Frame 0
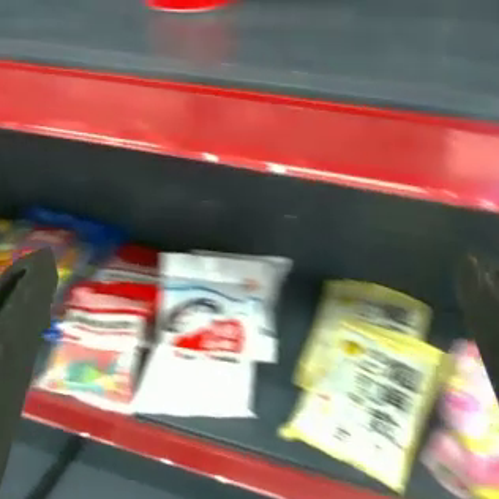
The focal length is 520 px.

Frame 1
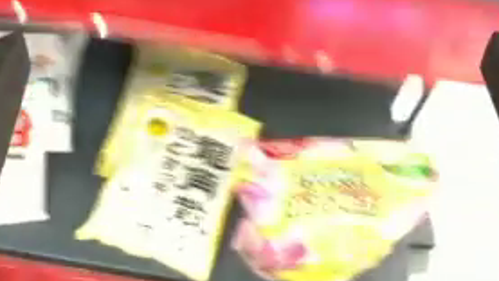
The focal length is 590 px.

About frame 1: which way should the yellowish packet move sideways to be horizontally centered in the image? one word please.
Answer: Right
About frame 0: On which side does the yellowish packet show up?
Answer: Right
